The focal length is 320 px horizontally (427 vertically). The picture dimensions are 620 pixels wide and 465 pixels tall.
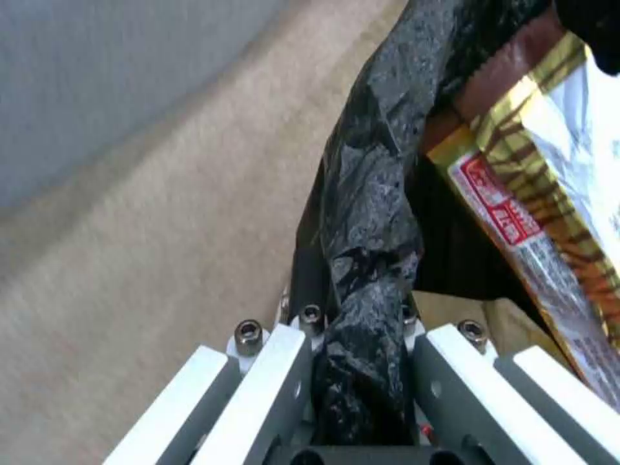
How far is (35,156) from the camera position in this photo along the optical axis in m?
0.35

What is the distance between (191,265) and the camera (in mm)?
403

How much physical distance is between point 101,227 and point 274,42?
37.4 centimetres

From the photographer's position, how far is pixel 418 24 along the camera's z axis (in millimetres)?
139

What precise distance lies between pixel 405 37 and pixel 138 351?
35.9 centimetres

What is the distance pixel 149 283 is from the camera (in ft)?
1.25

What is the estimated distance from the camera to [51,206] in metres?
0.38

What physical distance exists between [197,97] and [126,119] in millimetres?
111

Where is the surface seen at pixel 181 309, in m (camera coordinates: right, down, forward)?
(-0.158, 0.066, 0.382)

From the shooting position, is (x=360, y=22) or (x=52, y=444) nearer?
(x=52, y=444)

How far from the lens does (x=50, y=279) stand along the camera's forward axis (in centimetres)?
35.5

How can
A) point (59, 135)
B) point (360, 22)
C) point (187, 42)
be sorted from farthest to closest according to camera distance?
point (360, 22), point (187, 42), point (59, 135)

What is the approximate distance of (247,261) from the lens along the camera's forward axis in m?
0.42

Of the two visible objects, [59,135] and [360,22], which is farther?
[360,22]

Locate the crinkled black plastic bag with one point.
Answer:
[368, 271]

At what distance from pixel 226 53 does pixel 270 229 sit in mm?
225

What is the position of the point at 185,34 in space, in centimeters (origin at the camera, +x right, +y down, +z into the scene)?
(-16.3, -19.4, 40.4)

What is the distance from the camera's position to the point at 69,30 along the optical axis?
0.29 metres
